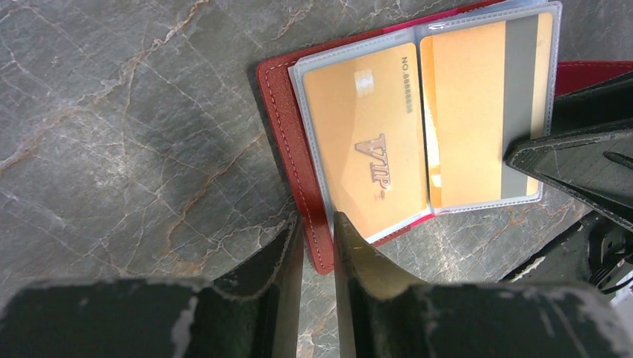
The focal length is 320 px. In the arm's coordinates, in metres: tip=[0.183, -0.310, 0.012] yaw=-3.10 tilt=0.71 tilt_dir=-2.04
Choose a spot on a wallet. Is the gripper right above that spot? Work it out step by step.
Wallet: pixel (581, 74)
Spot straight below the gripper: (316, 219)
Gap right in the picture ≈ 0.153 m
Gap up in the picture ≈ 0.066 m
Picture right, in the arm's axes = (cos(yaw), sin(yaw)) = (cos(-3.10), sin(-3.10)) = (-0.999, -0.042)
Picture up, in the arm's axes = (-sin(yaw), cos(yaw)) = (0.042, -0.999)
Move = gap right × picture right + gap up × picture up = 0.153 × (-0.999, -0.042) + 0.066 × (0.042, -0.999) = (-0.150, -0.072) m
Target = tip + move = (0.183, -0.310) + (-0.150, -0.072) = (0.033, -0.382) m
Distance to move = √((-0.150)² + (-0.072)²) = 0.166 m
Lined up (within 0.02 m)? 0.166 ≥ 0.02, so no
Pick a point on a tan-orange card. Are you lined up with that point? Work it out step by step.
Tan-orange card: pixel (363, 89)
Spot straight below the gripper: (316, 219)
Gap right in the picture ≈ 0.017 m
Gap up in the picture ≈ 0.057 m
Picture right, in the arm's axes = (cos(yaw), sin(yaw)) = (cos(-3.10), sin(-3.10)) = (-0.999, -0.042)
Picture up, in the arm's axes = (-sin(yaw), cos(yaw)) = (0.042, -0.999)
Move = gap right × picture right + gap up × picture up = 0.017 × (-0.999, -0.042) + 0.057 × (0.042, -0.999) = (-0.015, -0.058) m
Target = tip + move = (0.183, -0.310) + (-0.015, -0.058) = (0.168, -0.368) m
Distance to move = √((-0.015)² + (-0.058)²) = 0.060 m
Lined up (within 0.02 m)? 0.060 ≥ 0.02, so no
